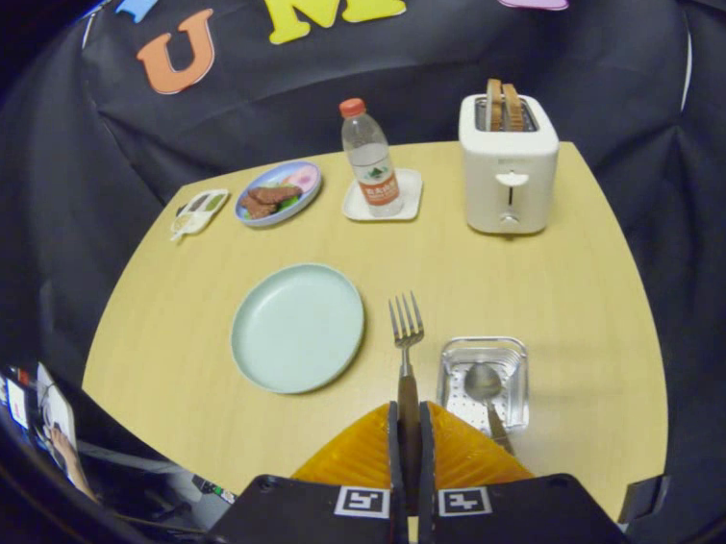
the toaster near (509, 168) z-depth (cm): 31.9
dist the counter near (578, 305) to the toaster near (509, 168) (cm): 21.8
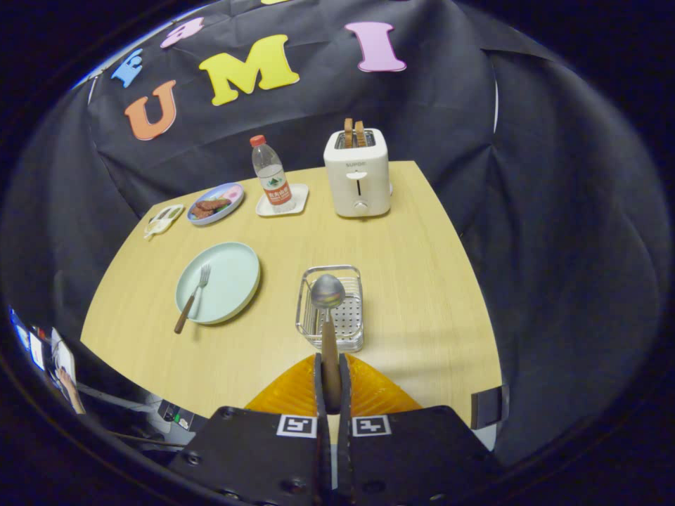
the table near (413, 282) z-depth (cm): 36.6
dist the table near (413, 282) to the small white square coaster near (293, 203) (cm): 36.7
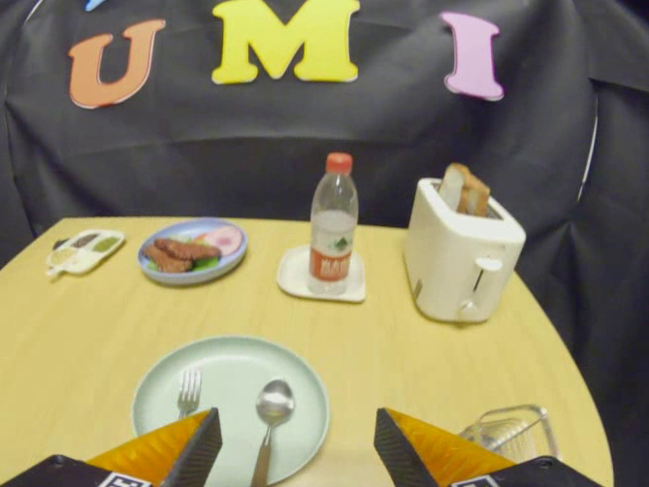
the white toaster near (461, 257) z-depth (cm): 36.5
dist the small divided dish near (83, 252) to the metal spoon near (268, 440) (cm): 56.9
